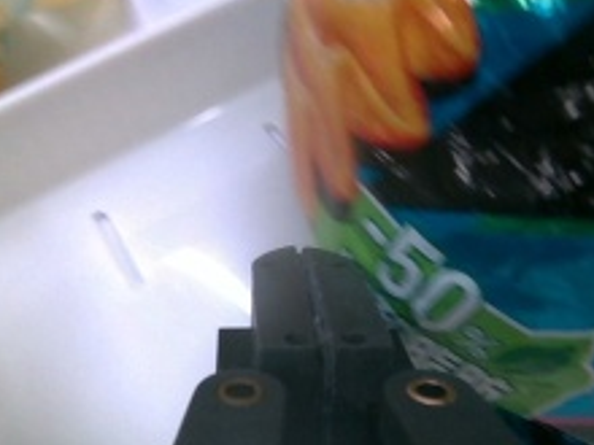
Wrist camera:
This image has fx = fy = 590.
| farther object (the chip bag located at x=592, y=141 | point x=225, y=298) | Point x=225, y=298. |
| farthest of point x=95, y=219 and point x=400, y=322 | Point x=95, y=219. |
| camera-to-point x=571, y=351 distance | 0.08 m. |
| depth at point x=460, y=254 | 0.08 m. |
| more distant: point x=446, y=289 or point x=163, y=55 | Point x=163, y=55. |
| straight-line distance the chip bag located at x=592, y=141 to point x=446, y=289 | 0.03 m. |
